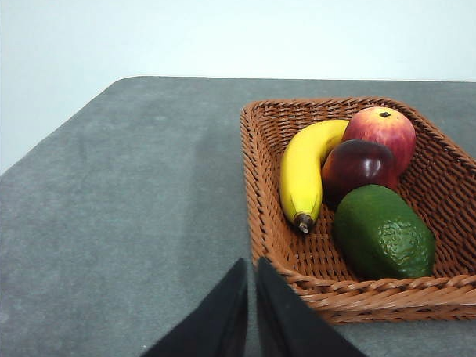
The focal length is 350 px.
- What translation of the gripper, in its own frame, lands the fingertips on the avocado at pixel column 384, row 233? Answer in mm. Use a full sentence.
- It's 87 millimeters right, 44 millimeters down and 106 millimeters forward in the gripper's frame.
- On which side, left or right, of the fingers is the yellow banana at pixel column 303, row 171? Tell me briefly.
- Should be right.
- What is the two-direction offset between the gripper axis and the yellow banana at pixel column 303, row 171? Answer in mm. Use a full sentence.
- It's 45 millimeters right and 32 millimeters down in the gripper's frame.
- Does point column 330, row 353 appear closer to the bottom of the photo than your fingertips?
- Yes.
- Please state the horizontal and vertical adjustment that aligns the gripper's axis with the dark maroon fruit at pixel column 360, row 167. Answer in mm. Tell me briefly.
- Move the gripper 90 millimeters right and 22 millimeters down.
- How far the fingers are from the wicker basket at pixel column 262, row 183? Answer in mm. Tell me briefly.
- The gap is 160 millimeters.
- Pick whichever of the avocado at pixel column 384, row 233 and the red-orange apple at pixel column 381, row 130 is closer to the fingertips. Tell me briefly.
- It's the avocado that's closer.
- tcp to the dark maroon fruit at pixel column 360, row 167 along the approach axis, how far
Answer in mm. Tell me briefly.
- Roughly 180 millimeters ahead of the tips.
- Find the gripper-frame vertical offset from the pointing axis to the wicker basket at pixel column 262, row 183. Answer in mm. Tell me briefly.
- Move the gripper 28 millimeters down.
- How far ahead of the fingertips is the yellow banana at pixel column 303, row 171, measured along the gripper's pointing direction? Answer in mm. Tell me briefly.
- 198 millimeters more.
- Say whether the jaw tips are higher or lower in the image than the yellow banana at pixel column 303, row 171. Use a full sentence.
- In the image, the jaw tips appear lower than the yellow banana at pixel column 303, row 171.
